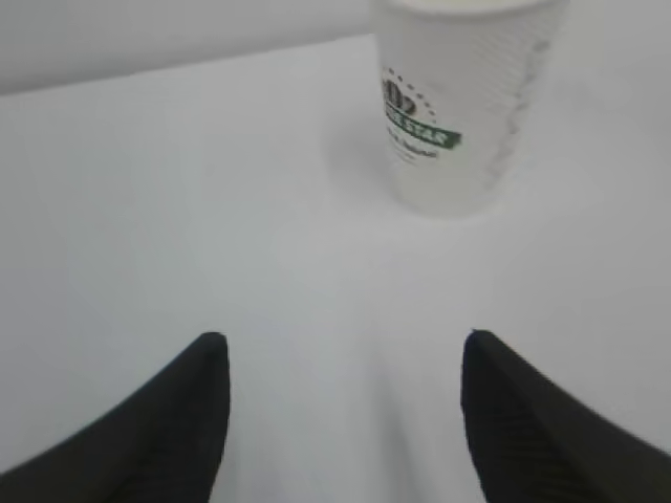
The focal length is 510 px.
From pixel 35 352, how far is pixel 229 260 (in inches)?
3.64

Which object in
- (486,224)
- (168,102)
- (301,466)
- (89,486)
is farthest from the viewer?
(168,102)

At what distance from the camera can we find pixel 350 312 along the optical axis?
229 millimetres

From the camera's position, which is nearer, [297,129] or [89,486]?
[89,486]

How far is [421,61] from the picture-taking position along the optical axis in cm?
19.2

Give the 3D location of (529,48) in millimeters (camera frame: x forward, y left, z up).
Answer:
(191, -71, 68)

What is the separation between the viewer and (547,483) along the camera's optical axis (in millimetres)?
77

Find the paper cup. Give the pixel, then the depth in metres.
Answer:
(456, 104), 0.204 metres

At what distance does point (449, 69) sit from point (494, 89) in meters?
0.022

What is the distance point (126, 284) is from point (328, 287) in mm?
99

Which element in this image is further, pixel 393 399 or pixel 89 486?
pixel 393 399

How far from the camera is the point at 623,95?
0.324 meters

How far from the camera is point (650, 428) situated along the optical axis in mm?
183

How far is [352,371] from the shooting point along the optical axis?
20.8 cm

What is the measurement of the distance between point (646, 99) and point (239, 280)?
0.880 ft

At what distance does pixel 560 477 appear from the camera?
74mm

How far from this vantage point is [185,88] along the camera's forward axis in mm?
381

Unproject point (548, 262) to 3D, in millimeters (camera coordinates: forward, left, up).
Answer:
(238, -98, -13)
